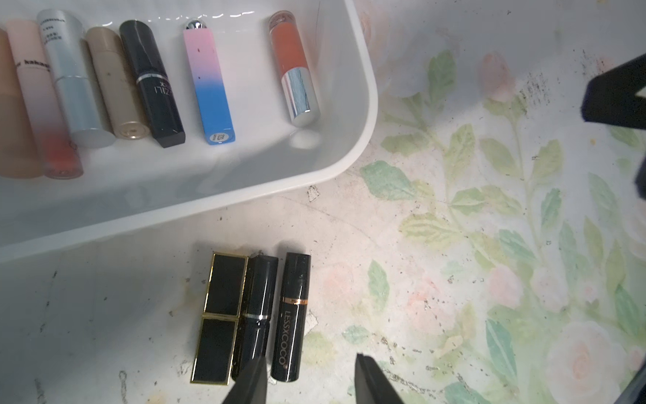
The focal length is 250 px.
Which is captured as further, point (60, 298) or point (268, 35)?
point (268, 35)

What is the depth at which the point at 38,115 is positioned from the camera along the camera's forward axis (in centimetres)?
13.9

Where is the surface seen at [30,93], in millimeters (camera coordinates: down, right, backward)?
(-60, -172, -141)

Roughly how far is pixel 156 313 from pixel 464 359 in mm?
241

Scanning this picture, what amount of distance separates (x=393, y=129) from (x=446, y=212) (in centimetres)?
8.2

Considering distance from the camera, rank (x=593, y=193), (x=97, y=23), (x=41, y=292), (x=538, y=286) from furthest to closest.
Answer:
(x=593, y=193) > (x=538, y=286) > (x=97, y=23) > (x=41, y=292)

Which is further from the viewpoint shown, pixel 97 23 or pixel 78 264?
pixel 97 23

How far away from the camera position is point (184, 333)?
156 mm

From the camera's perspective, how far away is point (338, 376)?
6.92 inches

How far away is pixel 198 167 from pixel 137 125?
0.04m

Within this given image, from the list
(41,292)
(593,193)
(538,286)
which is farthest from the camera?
(593,193)

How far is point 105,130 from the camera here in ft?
0.49

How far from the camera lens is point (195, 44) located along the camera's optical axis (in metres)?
0.17

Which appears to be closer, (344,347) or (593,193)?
(344,347)

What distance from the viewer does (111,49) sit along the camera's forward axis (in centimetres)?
16.1

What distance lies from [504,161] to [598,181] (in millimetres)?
117

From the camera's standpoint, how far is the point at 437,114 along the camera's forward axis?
0.24 metres

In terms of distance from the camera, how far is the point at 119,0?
16.7cm

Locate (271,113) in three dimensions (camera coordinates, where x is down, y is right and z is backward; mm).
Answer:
(-64, -41, -196)

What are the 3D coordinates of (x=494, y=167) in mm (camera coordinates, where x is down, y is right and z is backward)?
(-29, 160, -243)

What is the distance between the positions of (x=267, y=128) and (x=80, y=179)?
129mm

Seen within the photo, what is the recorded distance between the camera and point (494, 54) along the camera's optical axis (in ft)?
0.87

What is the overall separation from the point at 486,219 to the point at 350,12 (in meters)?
0.19
